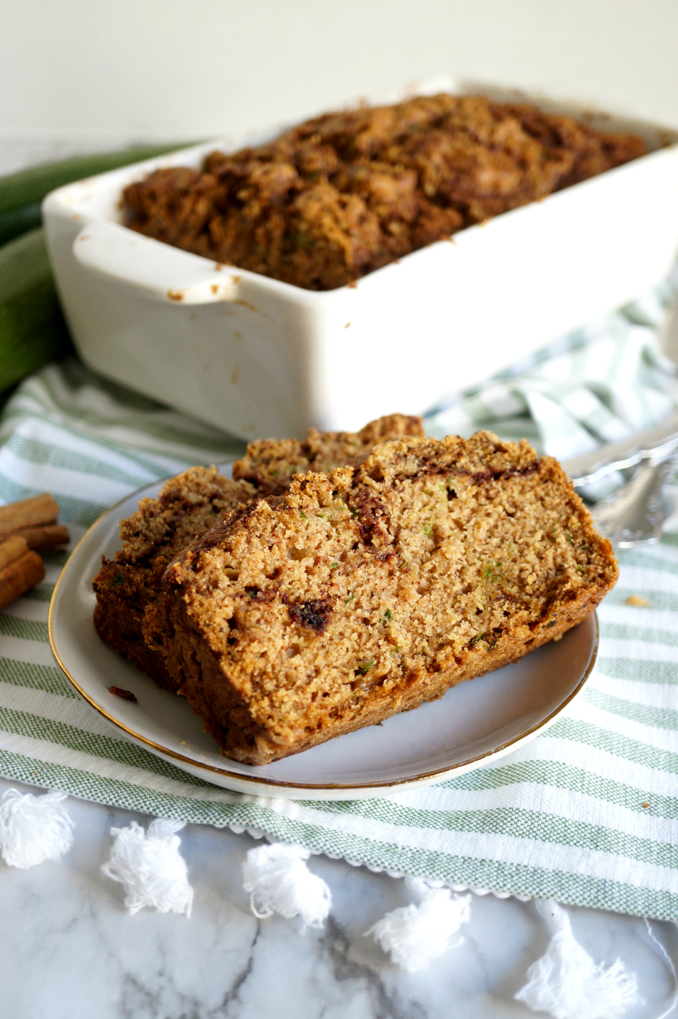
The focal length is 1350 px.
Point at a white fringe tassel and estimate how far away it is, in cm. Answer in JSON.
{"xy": [151, 867], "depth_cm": 33.6}
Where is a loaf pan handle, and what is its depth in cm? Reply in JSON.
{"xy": [153, 267], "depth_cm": 43.6}
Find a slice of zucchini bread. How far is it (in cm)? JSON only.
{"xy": [375, 591], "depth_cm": 36.8}
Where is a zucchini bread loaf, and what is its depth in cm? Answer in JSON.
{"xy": [368, 184], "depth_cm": 47.2}
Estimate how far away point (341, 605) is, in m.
0.362
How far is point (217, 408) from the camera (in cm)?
47.7
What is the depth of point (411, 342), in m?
0.458
